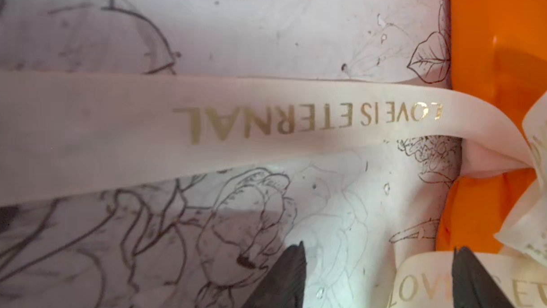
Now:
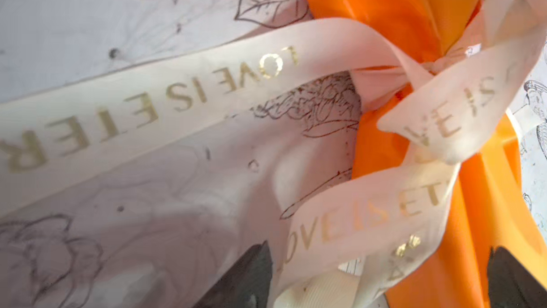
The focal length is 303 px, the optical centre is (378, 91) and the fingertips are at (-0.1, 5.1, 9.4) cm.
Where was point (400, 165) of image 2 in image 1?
[504, 252]
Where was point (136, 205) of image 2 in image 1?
[322, 188]
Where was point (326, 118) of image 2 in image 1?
[434, 169]
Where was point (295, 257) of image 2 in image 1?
[415, 299]
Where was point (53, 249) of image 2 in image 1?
[276, 200]
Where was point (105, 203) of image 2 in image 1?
[308, 178]
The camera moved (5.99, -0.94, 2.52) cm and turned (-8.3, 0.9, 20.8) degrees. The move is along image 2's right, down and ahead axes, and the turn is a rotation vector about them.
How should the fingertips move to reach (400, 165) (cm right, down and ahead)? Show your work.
Match in image 1: (504, 252)
Lens distortion: small
Without the rotation = (504, 252) rotated by (8.3, -0.9, -20.8) degrees = (531, 150)
Parallax in x = 531 - 400 = 131 px
Pixels from centre = 531 - 378 = 153 px
Depth = (focal length * move right - pixels from centre * move ahead) / parallax = (303 * 5.99 - 153 * 2.52) / 131 = (1814.97 - 385.56) / 131 = 1429.41 / 131 = 10.9 cm
Right of the camera = (x - centre x) * depth / focal length = (400 - 378) * 10.9 / 303 = 0.8 cm
Down from the camera = (y - centre y) * depth / focal length = (165 - 91) * 10.9 / 303 = 2.7 cm
Offset = (right, down, depth) - fingertips = (0.8, 2.7, 10.9) - (-0.1, 5.1, 9.4) = (0.9, -2.4, 1.5) cm
Would closing now pinch that exact spot? no
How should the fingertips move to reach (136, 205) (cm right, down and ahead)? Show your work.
Match in image 1: (322, 188)
Lens distortion: small
Without the rotation = (322, 188) rotated by (8.3, -0.9, -20.8) degrees = (348, 156)
Parallax in x = 348 - 136 = 212 px
Pixels from centre = 348 - 378 = -30 px
Depth = (focal length * move right - pixels from centre * move ahead) / parallax = (303 * 5.99 - (-30) * 2.52) / 212 = (1814.97 - (-75.6)) / 212 = 1890.57 / 212 = 8.9 cm
Right of the camera: about -7.1 cm
Down from the camera: about 3.1 cm
Offset = (right, down, depth) - fingertips = (-7.1, 3.1, 8.9) - (-0.1, 5.1, 9.4) = (-7.0, -2.0, -0.5) cm
Would closing now pinch that exact spot? no
